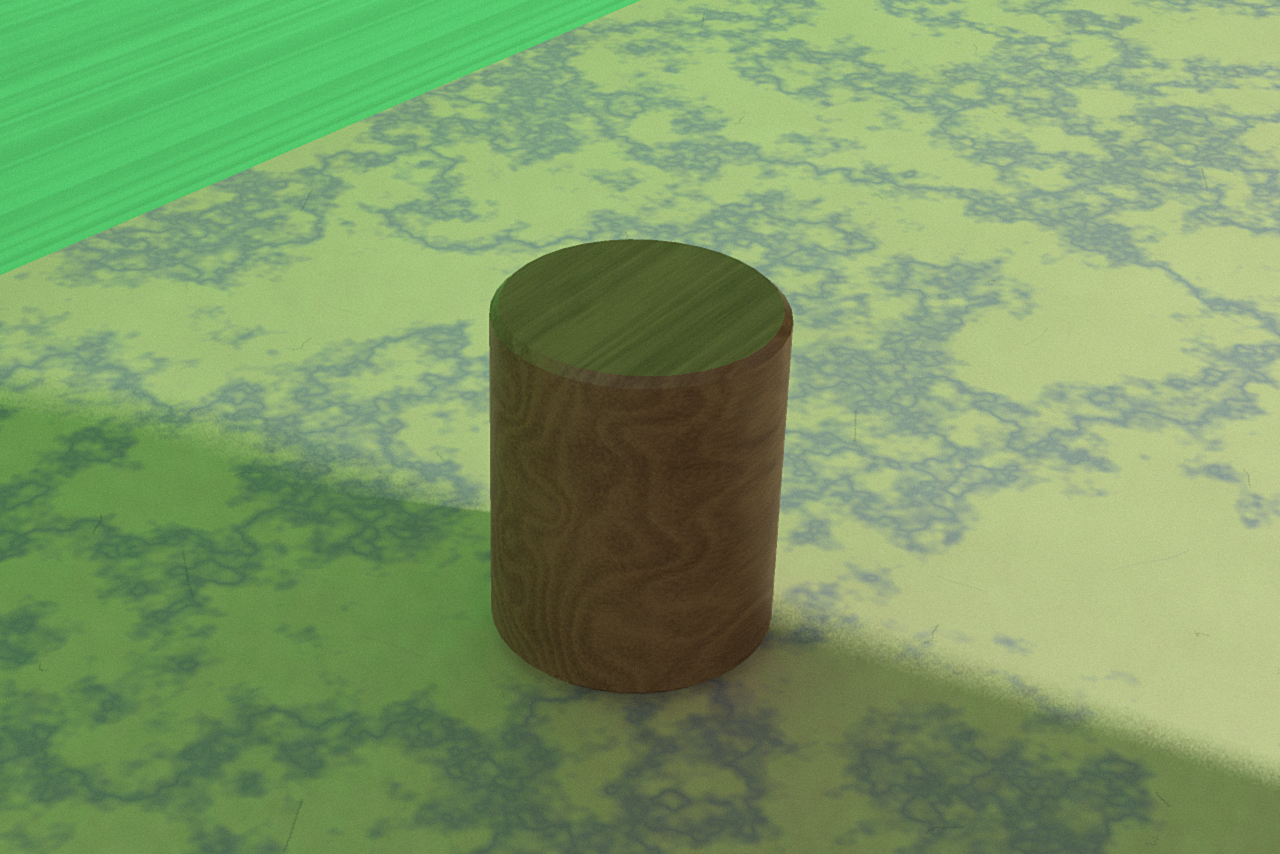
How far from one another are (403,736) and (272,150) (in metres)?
0.219

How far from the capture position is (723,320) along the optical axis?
0.350 metres

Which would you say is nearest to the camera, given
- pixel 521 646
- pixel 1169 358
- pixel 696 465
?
pixel 696 465

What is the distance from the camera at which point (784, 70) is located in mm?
592

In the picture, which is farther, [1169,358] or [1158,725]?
[1169,358]

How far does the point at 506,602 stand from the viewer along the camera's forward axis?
37.0cm

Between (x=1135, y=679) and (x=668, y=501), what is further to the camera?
(x=1135, y=679)

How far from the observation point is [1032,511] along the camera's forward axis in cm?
41.6

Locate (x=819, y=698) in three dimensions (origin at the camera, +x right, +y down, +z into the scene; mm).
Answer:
(29, 44, 367)

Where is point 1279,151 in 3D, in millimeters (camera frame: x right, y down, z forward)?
(158, -68, 557)

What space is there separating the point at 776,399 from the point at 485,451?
9.3cm

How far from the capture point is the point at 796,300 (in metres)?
0.483

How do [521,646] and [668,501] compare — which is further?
[521,646]

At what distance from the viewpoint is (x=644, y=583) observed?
0.353 m

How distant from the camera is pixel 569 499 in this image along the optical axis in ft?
1.141

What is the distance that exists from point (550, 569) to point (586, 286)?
0.045 metres

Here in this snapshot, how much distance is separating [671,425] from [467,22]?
0.865 ft

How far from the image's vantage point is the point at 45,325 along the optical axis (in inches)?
18.29

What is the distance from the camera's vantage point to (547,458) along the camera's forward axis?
346 millimetres

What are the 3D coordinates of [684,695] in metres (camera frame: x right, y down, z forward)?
(0.007, 0.044, 0.366)

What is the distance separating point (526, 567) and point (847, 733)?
2.27 inches

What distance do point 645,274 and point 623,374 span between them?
0.032 metres

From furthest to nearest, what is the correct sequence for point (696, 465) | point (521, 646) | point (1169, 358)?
point (1169, 358) → point (521, 646) → point (696, 465)
